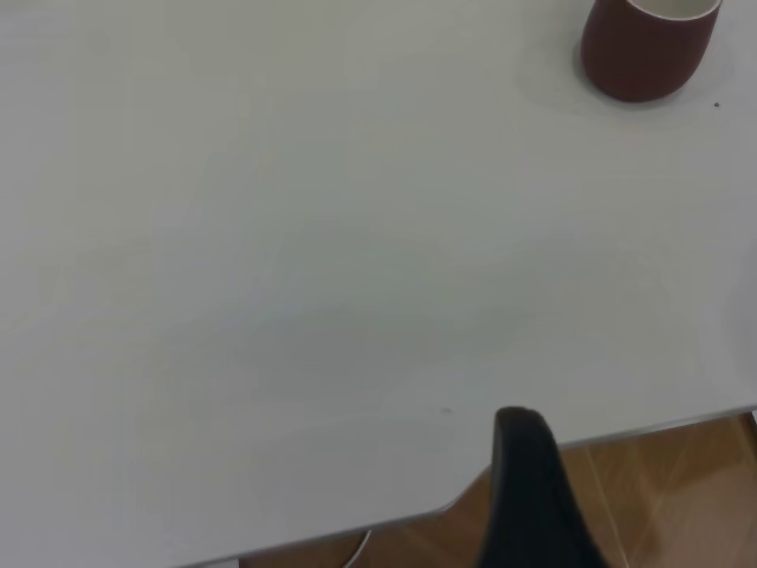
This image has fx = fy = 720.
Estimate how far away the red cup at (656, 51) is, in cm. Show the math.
Actual size ≈ 9.6 cm
Endpoints: (580, 51), (705, 51)
Size in the image = 705 − 580 = 125 px
Distance = focal length × actual size ÷ size in the image = 720 × 9.6 ÷ 125 = 55.3 cm
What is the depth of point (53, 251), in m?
0.537
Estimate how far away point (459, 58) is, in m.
0.618
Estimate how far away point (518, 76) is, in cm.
61.0
